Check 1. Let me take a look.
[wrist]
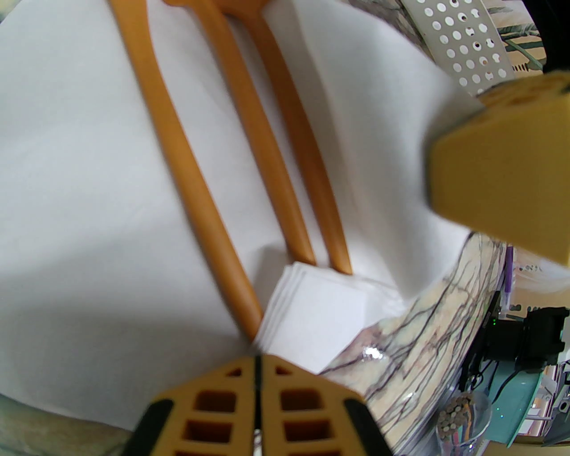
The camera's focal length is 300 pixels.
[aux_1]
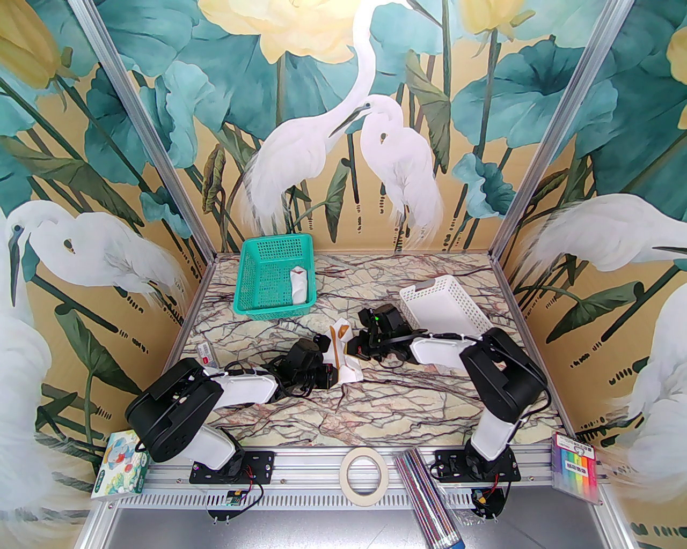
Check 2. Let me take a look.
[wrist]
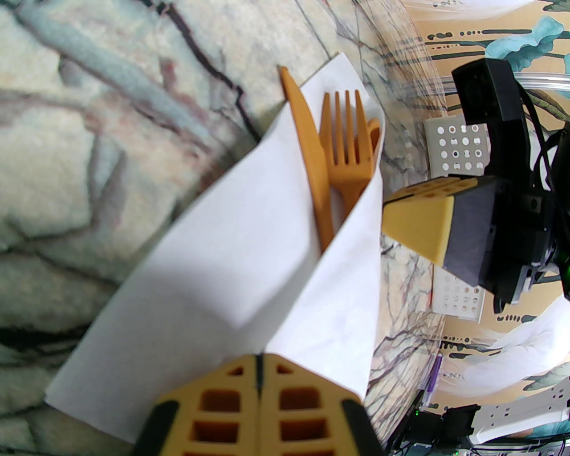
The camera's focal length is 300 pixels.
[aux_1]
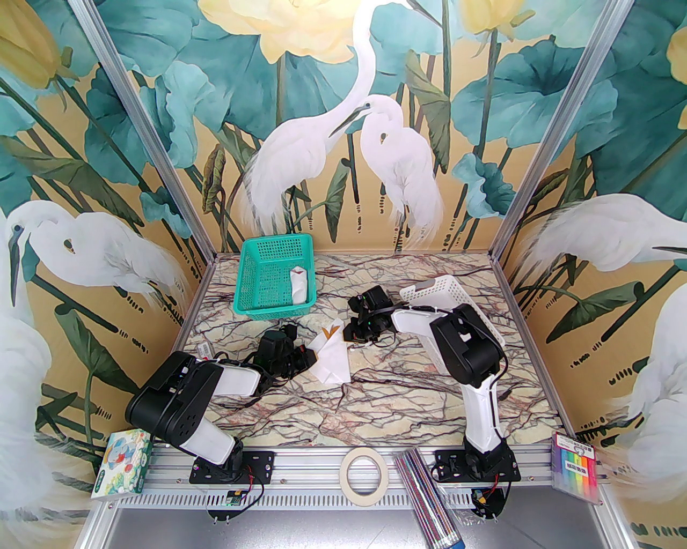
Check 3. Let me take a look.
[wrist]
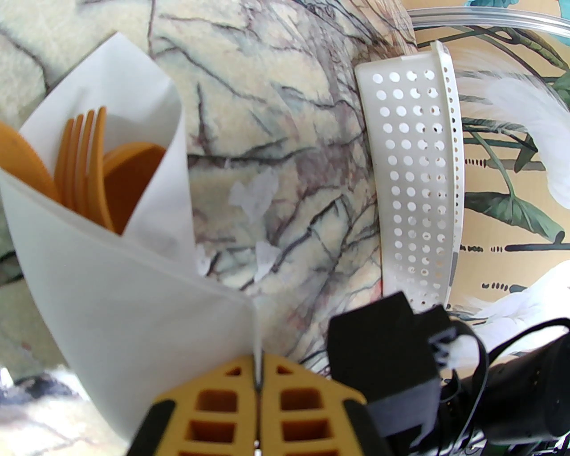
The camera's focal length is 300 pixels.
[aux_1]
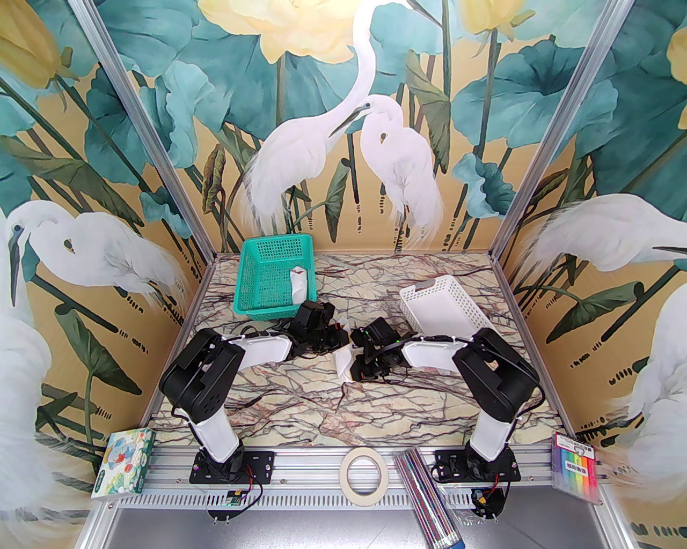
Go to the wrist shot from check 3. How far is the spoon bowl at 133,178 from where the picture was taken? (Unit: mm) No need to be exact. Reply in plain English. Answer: Somewhere near 94 millimeters.
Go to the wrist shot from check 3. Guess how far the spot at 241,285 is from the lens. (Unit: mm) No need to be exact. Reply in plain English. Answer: I'd say 147 millimeters.
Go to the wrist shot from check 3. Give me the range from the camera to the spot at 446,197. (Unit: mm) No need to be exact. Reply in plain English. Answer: About 217 millimeters.
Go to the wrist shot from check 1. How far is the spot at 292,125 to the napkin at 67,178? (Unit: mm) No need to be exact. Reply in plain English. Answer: 73 millimeters or so.
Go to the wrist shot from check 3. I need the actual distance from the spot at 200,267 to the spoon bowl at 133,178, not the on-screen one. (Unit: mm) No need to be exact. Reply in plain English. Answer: Best guess: 51 millimeters.
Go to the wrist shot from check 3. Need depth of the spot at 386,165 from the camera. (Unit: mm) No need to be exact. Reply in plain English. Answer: About 250 millimeters from the camera.
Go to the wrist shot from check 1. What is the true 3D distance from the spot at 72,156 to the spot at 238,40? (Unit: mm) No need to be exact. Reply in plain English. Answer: Around 67 millimeters, point to point.
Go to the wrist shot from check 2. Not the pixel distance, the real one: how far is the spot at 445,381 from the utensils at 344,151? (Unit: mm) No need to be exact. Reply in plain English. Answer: approx 816 millimeters
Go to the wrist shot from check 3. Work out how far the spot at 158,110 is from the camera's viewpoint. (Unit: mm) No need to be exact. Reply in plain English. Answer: Approximately 99 millimeters.
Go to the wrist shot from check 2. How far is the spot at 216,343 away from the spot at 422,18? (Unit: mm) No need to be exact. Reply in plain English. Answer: Estimated: 658 millimeters.
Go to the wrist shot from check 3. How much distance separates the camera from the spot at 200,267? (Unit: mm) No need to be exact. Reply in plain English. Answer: 127 millimeters.
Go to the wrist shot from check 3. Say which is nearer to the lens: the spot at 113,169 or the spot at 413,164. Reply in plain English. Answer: The spot at 113,169 is closer to the camera.
